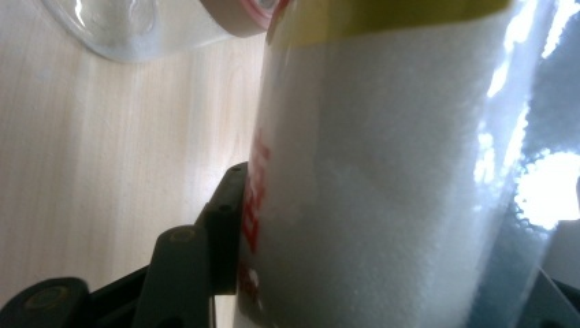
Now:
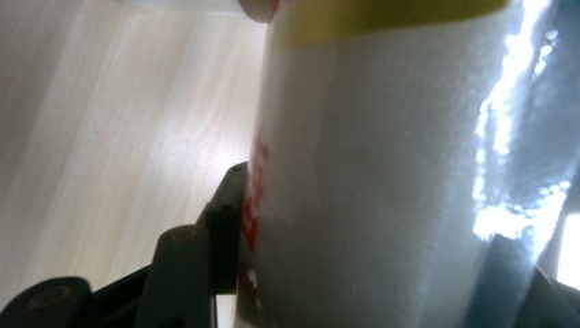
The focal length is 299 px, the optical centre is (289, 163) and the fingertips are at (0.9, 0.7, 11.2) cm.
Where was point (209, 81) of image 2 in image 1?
[221, 113]
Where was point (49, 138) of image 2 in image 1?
[90, 200]
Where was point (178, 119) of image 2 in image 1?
[201, 155]
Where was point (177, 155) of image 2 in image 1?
[209, 189]
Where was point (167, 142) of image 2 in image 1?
[197, 179]
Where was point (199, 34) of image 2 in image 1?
[199, 73]
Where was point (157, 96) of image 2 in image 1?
[176, 138]
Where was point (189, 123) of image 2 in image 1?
[213, 157]
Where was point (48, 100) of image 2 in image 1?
[81, 166]
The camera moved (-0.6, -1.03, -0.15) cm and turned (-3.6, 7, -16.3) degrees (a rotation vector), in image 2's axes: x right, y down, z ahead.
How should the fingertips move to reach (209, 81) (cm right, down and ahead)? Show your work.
Match in image 1: (221, 113)
Lens distortion: small
Without the rotation = (221, 113) rotated by (3.6, -7, 16.3) degrees = (201, 68)
Disparity in y = 68 - 81 = -13 px
Pixels from centre = 68 - 163 = -95 px
Depth = (focal length * move down - pixels from centre * move ahead) / disparity = (299 * (-1.03) - (-95) * (-0.15)) / (-13) = (-307.97 - 14.25) / (-13) = -322.22 / (-13) = 24.8 cm
Right of the camera = (x - centre x) * depth / focal length = (209 - 289) * 24.8 / 299 = -6.6 cm
Down from the camera = (y - centre y) * depth / focal length = (81 - 163) * 24.8 / 299 = -6.8 cm
Offset = (right, down, depth) - fingertips = (-6.6, -6.8, 24.8) - (0.9, 0.7, 11.2) = (-7.5, -7.5, 13.6) cm
Is that point where the fingertips would close? no
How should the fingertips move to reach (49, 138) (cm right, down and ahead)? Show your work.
Match in image 1: (90, 200)
Lens distortion: small
Without the rotation = (90, 200) rotated by (3.6, -7, 16.3) degrees = (33, 116)
Disparity in y = 116 - 138 = -22 px
Pixels from centre = 116 - 163 = -47 px
Depth = (focal length * move down - pixels from centre * move ahead) / disparity = (299 * (-1.03) - (-47) * (-0.15)) / (-22) = (-307.97 - 7.05) / (-22) = -315.02 / (-22) = 14.3 cm
Right of the camera = (x - centre x) * depth / focal length = (49 - 289) * 14.3 / 299 = -11.5 cm
Down from the camera = (y - centre y) * depth / focal length = (138 - 163) * 14.3 / 299 = -1.2 cm
Offset = (right, down, depth) - fingertips = (-11.5, -1.2, 14.3) - (0.9, 0.7, 11.2) = (-12.4, -1.9, 3.1) cm
Is that point where the fingertips would close? no
